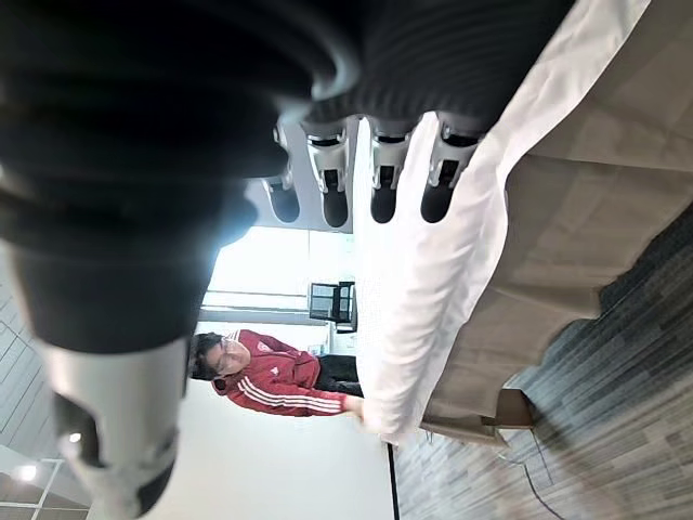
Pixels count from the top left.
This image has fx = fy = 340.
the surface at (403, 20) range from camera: 0.064 m.
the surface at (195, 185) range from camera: 0.061 m.
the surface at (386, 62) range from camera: 0.072 m.
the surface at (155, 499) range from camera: 0.118 m.
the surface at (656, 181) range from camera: 0.464 m.
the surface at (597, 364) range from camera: 0.904 m.
